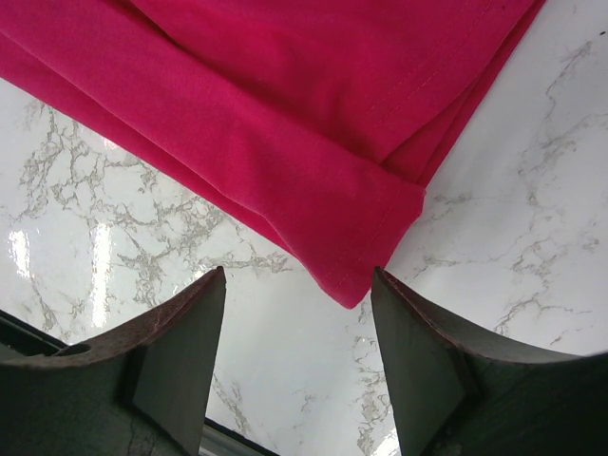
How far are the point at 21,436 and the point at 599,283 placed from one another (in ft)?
0.705

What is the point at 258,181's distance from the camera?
0.172 meters

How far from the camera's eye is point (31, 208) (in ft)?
0.831

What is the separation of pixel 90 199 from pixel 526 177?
24.6 cm

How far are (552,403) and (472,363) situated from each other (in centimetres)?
1.6

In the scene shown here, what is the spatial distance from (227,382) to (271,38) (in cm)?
22.5

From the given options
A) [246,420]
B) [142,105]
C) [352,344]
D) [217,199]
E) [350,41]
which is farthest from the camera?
[246,420]

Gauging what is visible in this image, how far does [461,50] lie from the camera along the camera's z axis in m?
0.147

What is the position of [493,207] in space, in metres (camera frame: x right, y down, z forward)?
(0.089, -0.010, 0.172)

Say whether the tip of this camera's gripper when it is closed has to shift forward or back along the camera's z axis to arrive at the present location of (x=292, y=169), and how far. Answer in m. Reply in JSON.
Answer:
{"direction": "forward", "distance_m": 0.020}

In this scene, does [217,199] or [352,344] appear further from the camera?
[352,344]

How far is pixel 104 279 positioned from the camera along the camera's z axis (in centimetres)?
26.1

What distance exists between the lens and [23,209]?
256 mm

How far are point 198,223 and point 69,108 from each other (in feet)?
0.304

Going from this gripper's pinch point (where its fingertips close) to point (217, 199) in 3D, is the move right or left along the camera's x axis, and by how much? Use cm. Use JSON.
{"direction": "left", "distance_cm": 4.5}

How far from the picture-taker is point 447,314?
98 mm

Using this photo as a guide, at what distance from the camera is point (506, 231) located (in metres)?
0.174

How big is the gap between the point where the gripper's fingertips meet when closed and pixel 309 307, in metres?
0.078

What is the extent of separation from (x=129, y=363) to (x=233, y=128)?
0.418ft

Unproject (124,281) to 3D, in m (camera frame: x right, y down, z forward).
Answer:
(-0.123, 0.037, 0.256)

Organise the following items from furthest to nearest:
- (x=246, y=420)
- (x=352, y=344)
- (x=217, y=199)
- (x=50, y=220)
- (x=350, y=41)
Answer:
(x=246, y=420)
(x=50, y=220)
(x=352, y=344)
(x=217, y=199)
(x=350, y=41)

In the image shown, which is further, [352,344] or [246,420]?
[246,420]

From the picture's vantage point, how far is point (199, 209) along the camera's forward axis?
8.50 inches

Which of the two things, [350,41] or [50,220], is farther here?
[50,220]

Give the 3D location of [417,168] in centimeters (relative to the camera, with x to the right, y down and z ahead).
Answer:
(5.3, -2.8, 17.1)

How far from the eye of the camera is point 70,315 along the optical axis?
287 mm

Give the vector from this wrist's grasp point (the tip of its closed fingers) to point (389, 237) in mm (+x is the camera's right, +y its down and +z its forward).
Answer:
(42, -16, 23)
